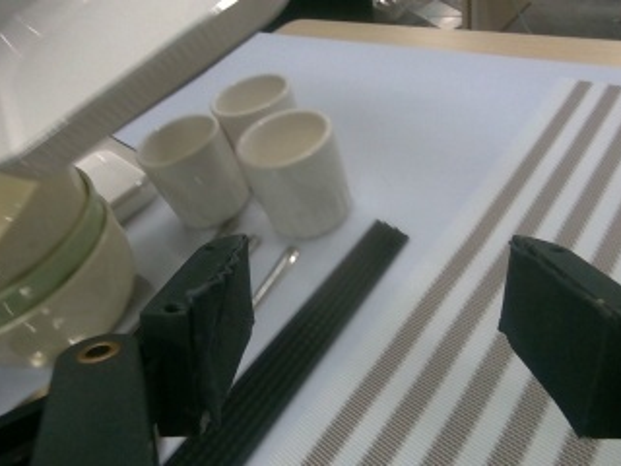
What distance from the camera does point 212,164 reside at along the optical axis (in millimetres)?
302

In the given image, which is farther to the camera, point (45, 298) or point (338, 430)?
point (45, 298)

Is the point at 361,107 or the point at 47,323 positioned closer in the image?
the point at 47,323

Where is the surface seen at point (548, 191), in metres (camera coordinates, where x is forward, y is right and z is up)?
(0.268, 0.158, 0.028)

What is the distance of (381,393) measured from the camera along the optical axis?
0.211 metres

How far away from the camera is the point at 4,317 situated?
221 millimetres

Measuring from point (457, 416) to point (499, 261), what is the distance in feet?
0.317

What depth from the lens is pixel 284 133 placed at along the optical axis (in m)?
0.295

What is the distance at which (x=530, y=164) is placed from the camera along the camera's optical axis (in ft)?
0.951

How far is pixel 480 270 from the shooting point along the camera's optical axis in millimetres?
243

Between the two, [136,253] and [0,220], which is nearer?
[0,220]

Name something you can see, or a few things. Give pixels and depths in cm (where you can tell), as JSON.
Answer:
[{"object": "cups", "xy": [292, 169], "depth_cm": 25.3}, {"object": "tray", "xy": [74, 66]}]

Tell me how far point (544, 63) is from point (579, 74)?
0.037 m

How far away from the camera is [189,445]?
21.9 cm

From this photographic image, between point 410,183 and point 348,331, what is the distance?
5.02 inches

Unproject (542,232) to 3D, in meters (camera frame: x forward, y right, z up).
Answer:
(0.248, 0.142, 0.001)

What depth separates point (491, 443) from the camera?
0.593 feet

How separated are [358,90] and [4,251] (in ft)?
1.075
